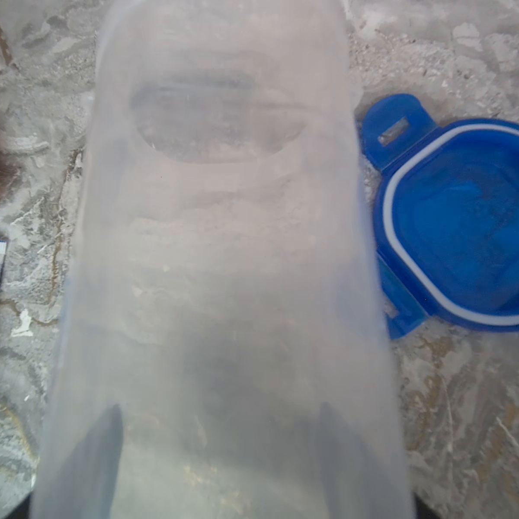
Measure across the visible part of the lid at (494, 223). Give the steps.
Physical size ≈ 8.5 cm
Endpoints: (490, 328), (499, 121)
Size in pixels = sqrt((499 - 490)^2 + (328 - 121)^2) = 207 px
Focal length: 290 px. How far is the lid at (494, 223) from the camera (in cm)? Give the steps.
Distance = focal length * physical size / size in pixels = 290 * 8.5 / 207 = 11.9 cm
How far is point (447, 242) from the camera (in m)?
0.130
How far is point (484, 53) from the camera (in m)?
0.145
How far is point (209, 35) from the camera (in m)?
0.169
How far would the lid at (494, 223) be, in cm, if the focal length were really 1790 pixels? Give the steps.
Distance = focal length * physical size / size in pixels = 1790 * 8.5 / 207 = 73.5 cm
